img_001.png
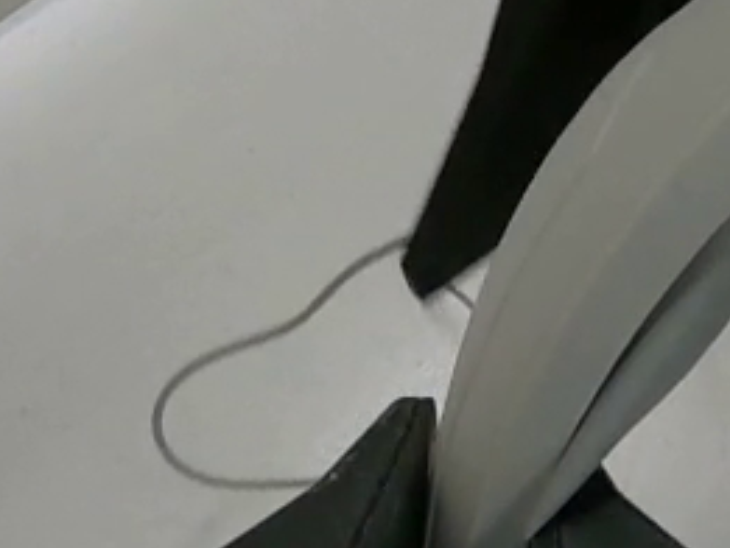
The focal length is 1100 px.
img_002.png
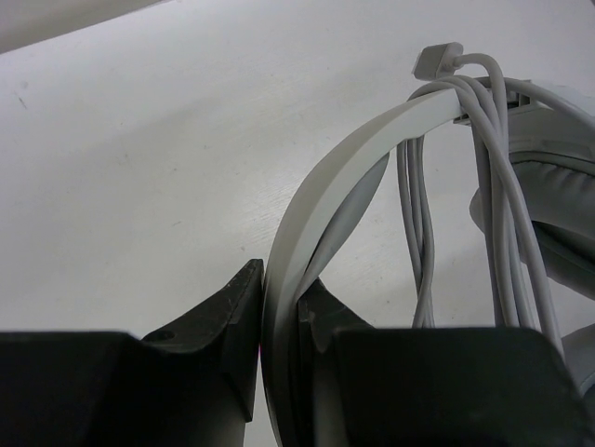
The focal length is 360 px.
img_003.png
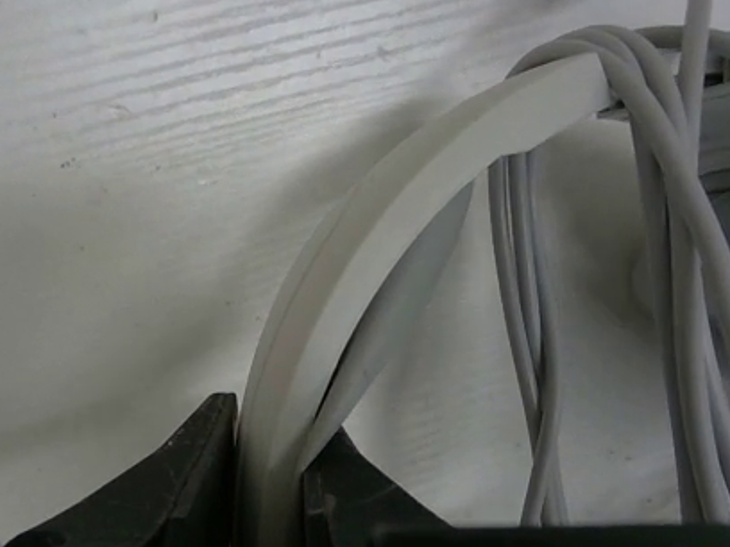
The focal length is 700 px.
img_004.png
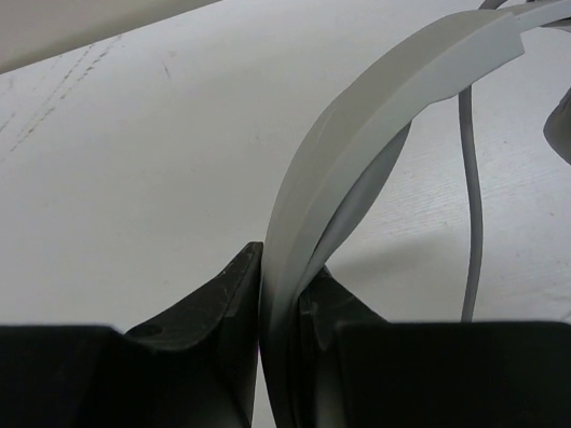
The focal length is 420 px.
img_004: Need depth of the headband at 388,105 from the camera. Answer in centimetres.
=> Roughly 9.0 centimetres.
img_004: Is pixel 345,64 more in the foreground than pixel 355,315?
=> No.
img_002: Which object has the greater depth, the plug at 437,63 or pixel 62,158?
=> Pixel 62,158.
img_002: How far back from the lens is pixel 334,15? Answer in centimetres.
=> Roughly 49.2 centimetres.
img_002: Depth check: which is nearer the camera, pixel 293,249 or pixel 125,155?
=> Pixel 293,249.
